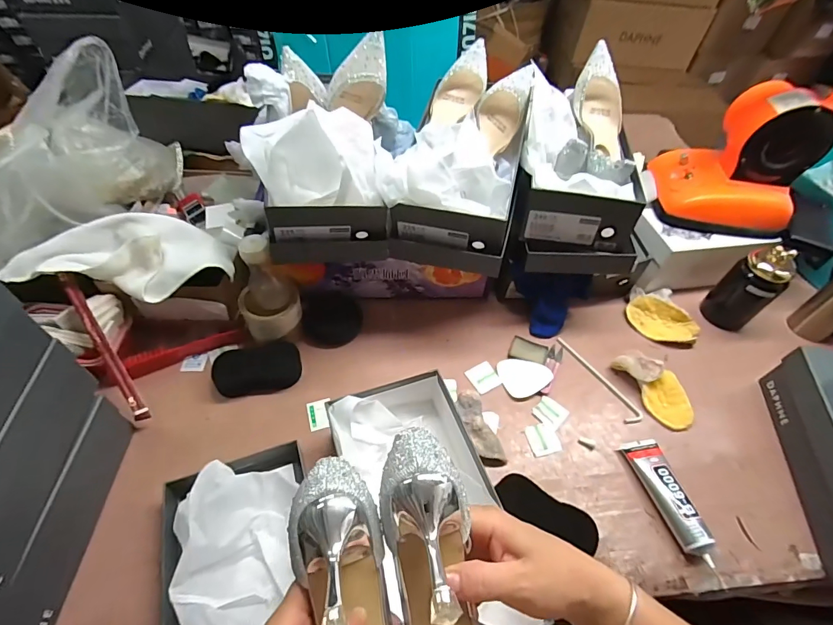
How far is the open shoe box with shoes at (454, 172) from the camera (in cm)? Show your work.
Opposite edges: (478, 39), (441, 267)
Actual span ≈ 33.6 cm
Span in the image = √((478 − 441)² + (267 − 39)²) = 231 px
Focal length ≈ 410 px
Depth = focal length × actual span / span in the image = 410 × 33.6 / 231 = 59.6 cm
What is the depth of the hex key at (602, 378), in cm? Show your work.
Opposite edges: (556, 338), (640, 422)
Actual span ≈ 19.2 cm
Span in the image = √((640 − 556)² + (422 − 338)²) = 119 px
Depth = focal length × actual span / span in the image = 410 × 19.2 / 119 = 66.2 cm
